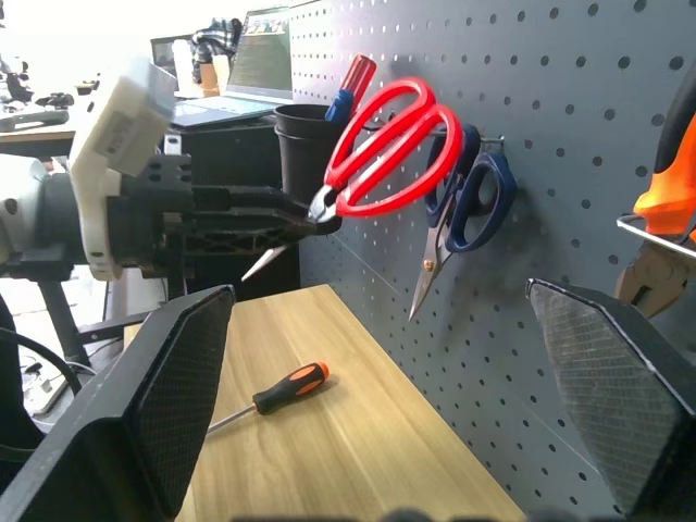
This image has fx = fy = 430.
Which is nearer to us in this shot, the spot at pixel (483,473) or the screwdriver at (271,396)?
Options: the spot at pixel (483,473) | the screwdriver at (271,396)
the spot at pixel (483,473)

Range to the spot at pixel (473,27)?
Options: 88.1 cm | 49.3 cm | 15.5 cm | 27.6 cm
27.6 cm

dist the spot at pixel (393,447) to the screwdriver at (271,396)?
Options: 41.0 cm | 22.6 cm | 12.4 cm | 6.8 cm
12.4 cm

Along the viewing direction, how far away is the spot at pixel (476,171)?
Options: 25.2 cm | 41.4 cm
25.2 cm

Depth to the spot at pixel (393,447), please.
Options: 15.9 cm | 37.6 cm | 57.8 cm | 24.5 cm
37.6 cm

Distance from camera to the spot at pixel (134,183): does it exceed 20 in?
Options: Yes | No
No

